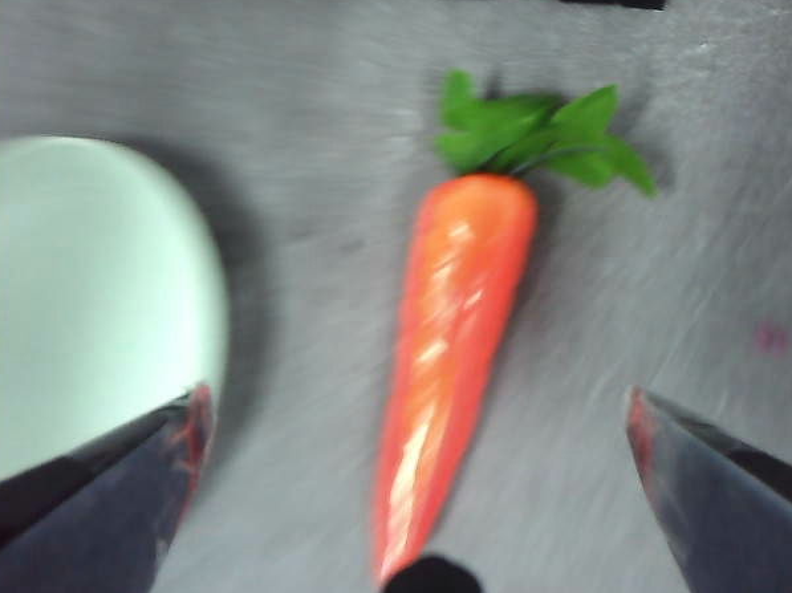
What translation, sideways and vertical only, points the jaws at the carrot at pixel (x=475, y=222)? In cm, please. Format: JSON Positive means right and down.

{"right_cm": 1.8, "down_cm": -2.0}

How far is the green plate at pixel (x=110, y=296) laterally from where the fingertips are? In cm, please. Format: JSON Use signs: + is right.

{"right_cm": -14.1}

Along the approach axis only, how far from the fingertips to the green plate at pixel (x=110, y=296)? In cm, please. Format: JSON

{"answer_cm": 13.8}

